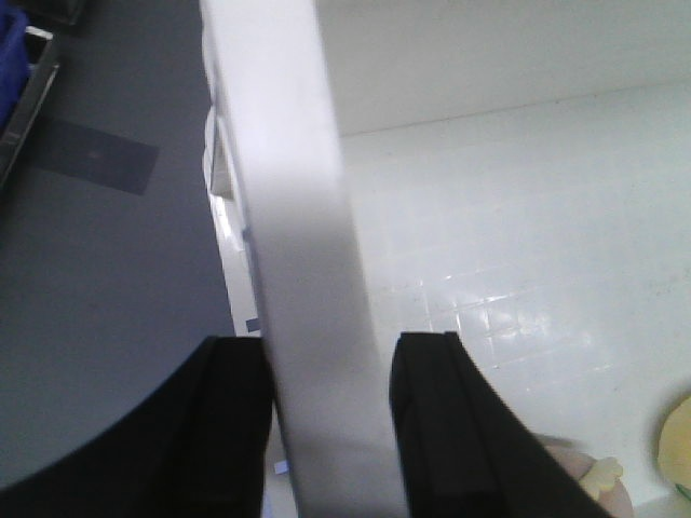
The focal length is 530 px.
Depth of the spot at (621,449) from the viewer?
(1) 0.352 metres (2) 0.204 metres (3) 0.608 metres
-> 1
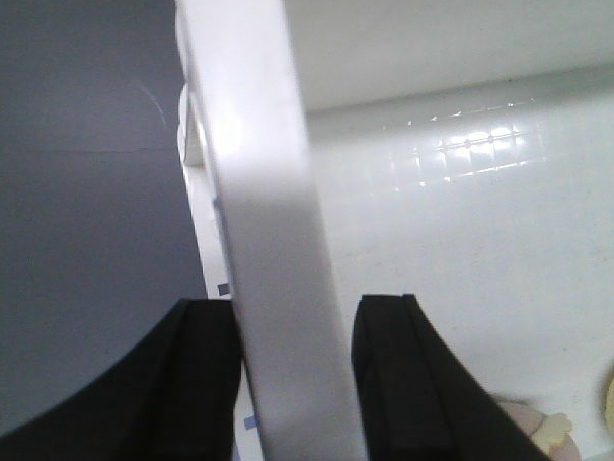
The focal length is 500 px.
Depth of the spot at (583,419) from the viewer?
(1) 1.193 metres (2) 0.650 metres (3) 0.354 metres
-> 3
